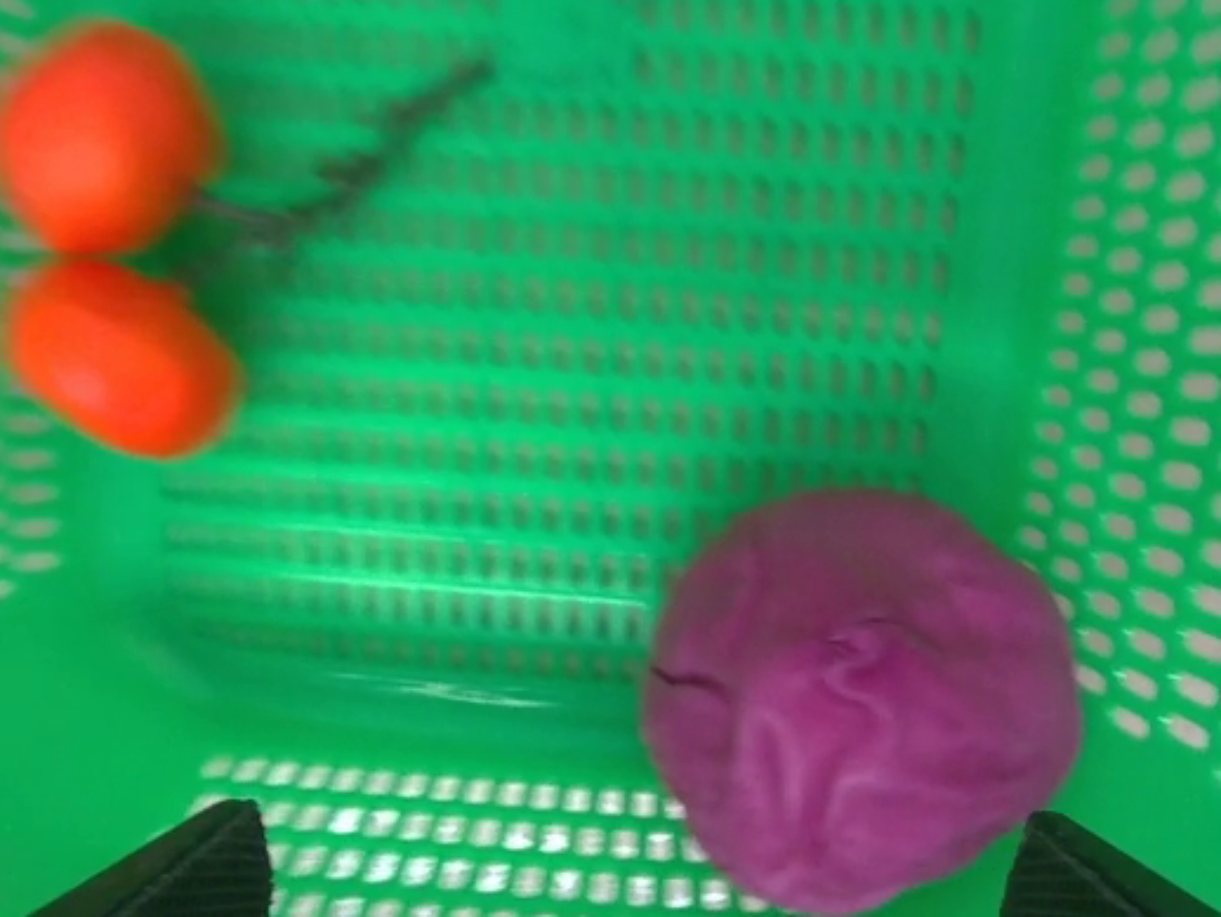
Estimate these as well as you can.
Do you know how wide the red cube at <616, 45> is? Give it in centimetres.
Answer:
I don't see the red cube anywhere in the frame.
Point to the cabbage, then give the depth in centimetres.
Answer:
<863, 696>, 14.3 cm
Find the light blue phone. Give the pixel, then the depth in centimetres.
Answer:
No light blue phone in view, so I can't say.
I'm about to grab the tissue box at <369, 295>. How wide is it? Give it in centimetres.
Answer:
No tissue box in view, so I can't say.
